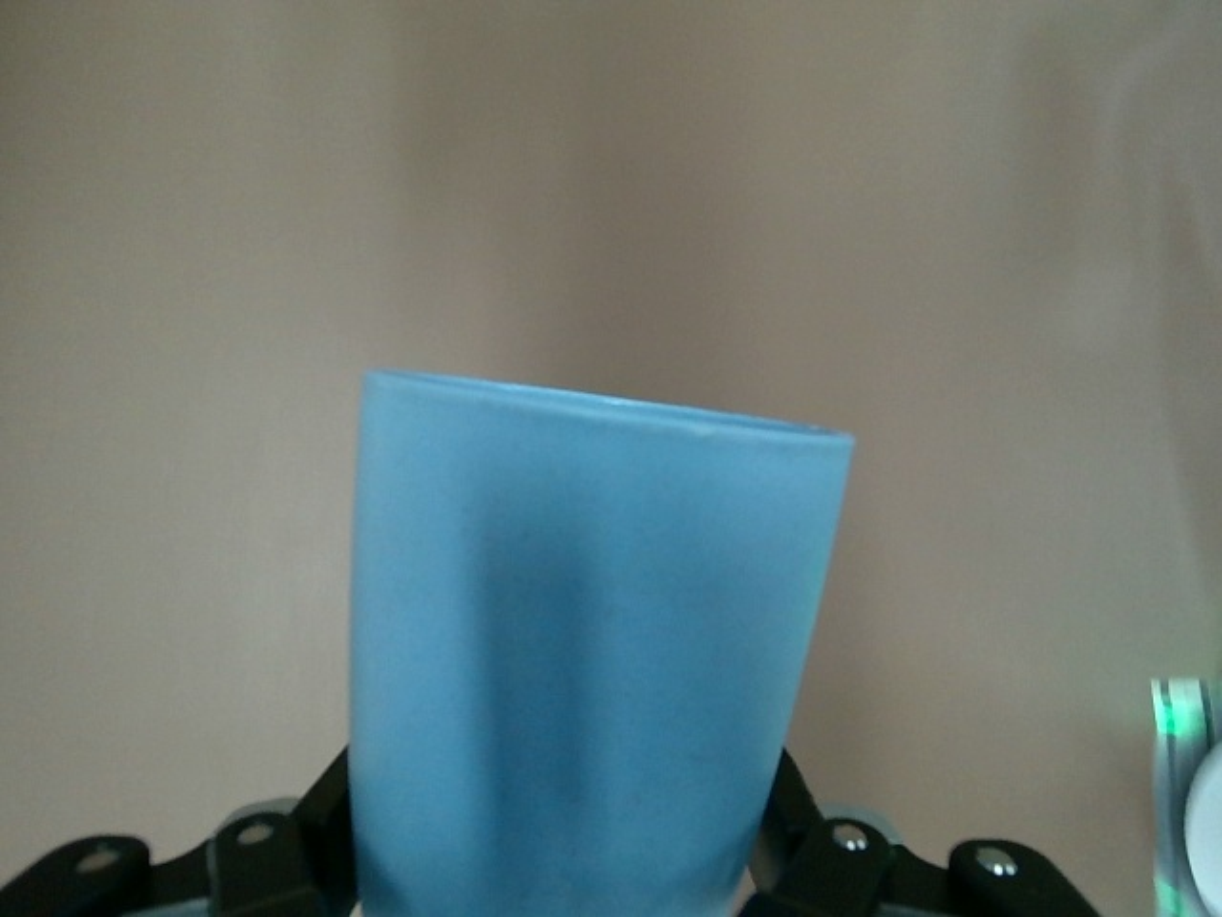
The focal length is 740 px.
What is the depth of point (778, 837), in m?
0.119
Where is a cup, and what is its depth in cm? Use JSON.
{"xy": [594, 669], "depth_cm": 9.1}
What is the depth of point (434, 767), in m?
0.096
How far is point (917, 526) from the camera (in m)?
0.524
